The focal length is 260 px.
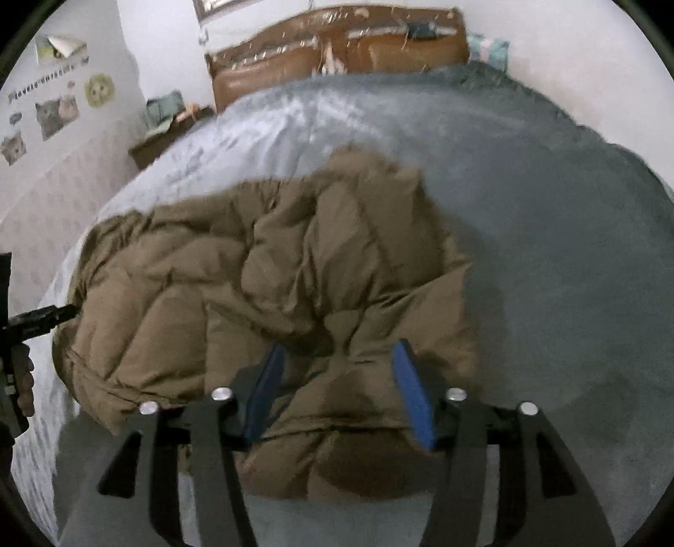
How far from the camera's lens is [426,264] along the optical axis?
0.175m

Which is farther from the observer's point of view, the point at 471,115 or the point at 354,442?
the point at 471,115

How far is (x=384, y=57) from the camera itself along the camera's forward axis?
3.683 feet

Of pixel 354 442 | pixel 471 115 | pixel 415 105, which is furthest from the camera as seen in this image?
pixel 415 105

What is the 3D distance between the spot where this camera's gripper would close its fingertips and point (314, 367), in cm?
4.6

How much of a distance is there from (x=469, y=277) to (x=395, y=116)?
573mm

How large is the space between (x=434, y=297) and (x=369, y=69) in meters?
1.656

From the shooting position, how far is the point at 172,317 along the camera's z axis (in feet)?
0.501

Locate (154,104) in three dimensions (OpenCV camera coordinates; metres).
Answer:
(-1.399, -1.318, 1.254)

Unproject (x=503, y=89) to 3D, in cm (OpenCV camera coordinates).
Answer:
(72.4, -82.1, 73.1)

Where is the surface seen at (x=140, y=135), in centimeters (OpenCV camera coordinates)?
(-154.0, -110.0, 133.7)

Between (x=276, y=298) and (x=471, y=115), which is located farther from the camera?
(x=471, y=115)

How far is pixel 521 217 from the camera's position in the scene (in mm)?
262

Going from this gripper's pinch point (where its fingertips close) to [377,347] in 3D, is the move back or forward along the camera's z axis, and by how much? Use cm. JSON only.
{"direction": "forward", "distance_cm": 2.8}

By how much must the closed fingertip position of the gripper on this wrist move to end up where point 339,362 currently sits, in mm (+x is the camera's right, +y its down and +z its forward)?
(0, 19, 34)

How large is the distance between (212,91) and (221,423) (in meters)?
2.118

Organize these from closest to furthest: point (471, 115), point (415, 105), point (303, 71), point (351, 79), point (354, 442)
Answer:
point (354, 442), point (471, 115), point (415, 105), point (351, 79), point (303, 71)

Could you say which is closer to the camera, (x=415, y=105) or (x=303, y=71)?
(x=415, y=105)

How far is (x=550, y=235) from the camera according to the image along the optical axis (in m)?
0.233

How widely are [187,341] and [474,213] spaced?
0.322 meters

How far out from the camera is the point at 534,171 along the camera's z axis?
32.2 cm

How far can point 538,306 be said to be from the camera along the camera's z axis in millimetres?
183

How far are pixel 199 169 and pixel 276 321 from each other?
646 millimetres

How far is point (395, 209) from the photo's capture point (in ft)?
0.604

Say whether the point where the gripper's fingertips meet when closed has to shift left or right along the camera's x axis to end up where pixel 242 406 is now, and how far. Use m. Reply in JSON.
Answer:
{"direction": "left", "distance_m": 0.031}

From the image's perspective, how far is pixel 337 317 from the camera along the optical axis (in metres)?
0.176

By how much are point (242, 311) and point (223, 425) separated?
11.0cm
